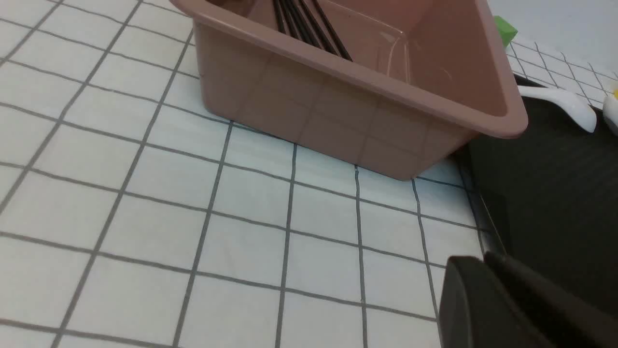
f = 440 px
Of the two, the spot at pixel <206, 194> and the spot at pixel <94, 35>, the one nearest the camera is the spot at pixel <206, 194>.
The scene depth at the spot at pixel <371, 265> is 27.3 cm.
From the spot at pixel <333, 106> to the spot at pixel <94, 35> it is 19.0 cm.
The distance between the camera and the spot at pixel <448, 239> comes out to 31.1 cm.
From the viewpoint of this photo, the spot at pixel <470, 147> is 36.7 cm away.
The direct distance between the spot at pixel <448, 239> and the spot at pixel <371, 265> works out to 7.2 cm.
